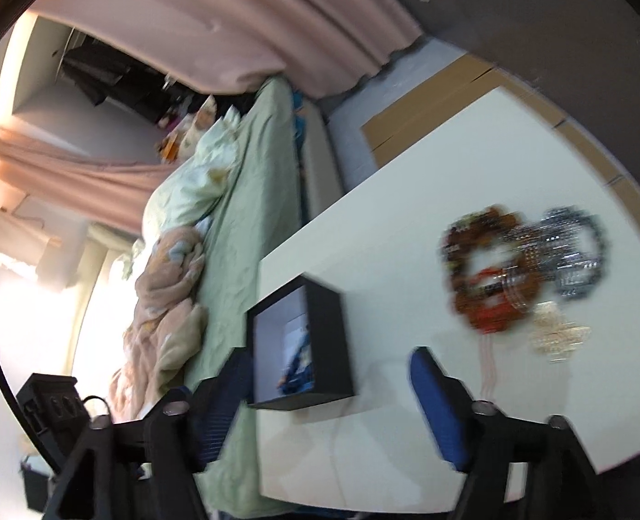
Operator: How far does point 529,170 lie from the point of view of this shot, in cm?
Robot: about 18.7 centimetres
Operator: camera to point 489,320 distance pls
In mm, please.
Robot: about 166 millimetres
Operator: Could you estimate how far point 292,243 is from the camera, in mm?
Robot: about 421 millimetres
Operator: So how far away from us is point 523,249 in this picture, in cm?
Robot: about 16.4 centimetres
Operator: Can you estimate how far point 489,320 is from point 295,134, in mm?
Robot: about 977 millimetres
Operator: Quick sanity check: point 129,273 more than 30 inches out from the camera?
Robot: yep
